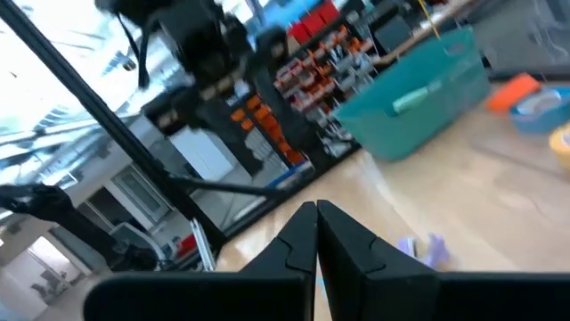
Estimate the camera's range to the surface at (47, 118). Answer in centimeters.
373.0 cm
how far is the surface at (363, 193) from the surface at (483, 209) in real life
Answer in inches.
8.8 in
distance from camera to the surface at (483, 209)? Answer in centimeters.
32.4 cm
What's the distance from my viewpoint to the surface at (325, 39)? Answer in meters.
2.210 m
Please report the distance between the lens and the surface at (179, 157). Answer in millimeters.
4719 mm
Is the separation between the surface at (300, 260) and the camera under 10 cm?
yes
